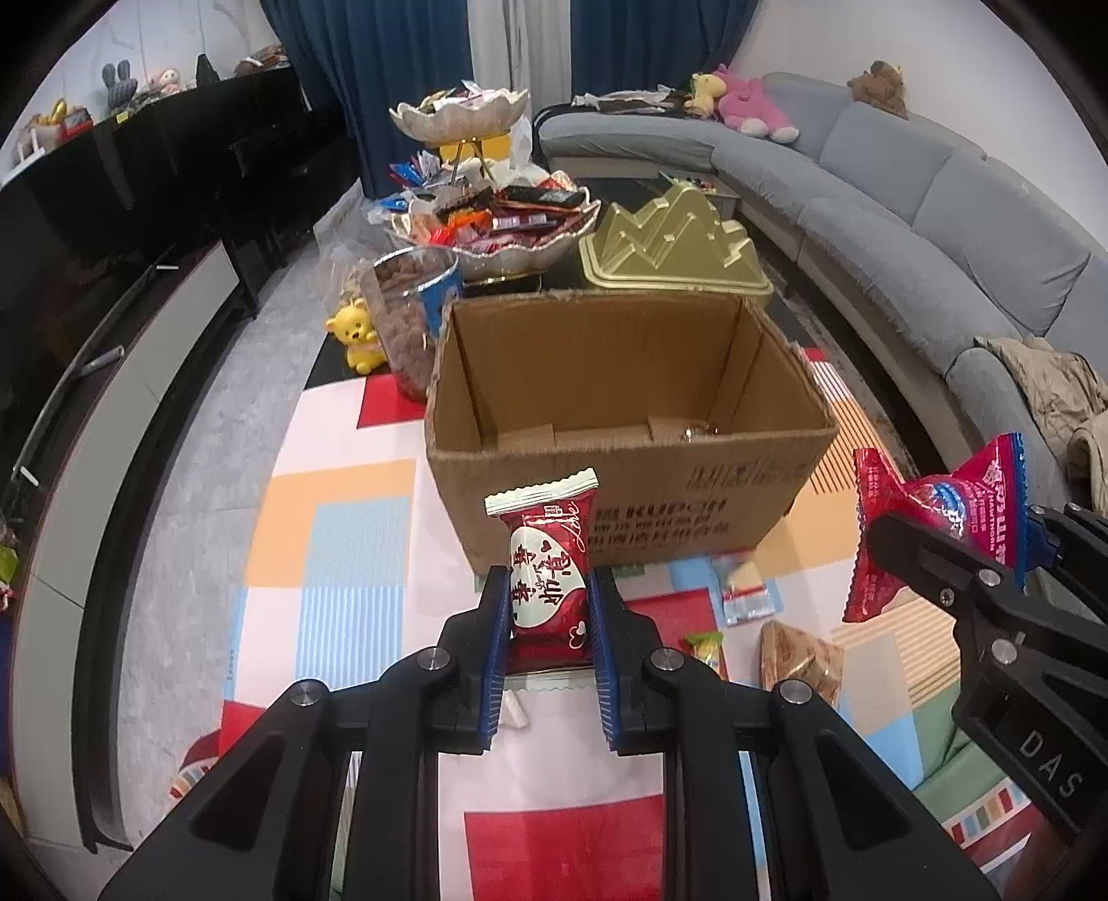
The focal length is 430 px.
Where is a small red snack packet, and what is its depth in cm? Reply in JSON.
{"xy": [548, 518], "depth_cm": 11.9}
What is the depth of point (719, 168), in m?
1.386
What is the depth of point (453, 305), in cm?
29.0
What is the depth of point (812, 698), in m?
0.061
